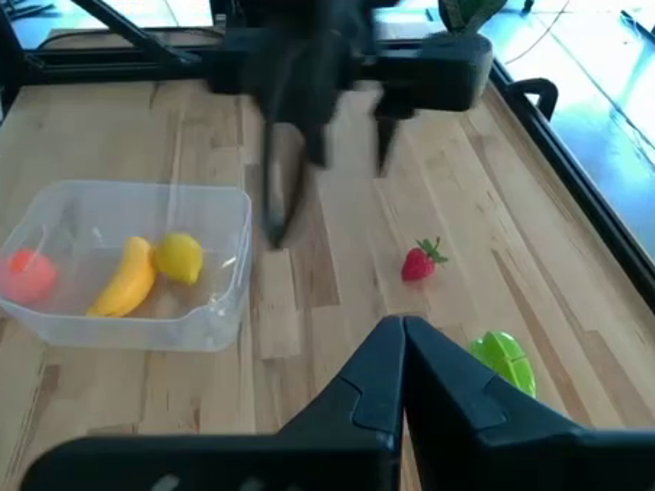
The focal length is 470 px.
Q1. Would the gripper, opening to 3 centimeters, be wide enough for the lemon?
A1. nope

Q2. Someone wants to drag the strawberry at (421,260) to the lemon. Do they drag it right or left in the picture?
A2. left

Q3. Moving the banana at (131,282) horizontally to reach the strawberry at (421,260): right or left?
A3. right

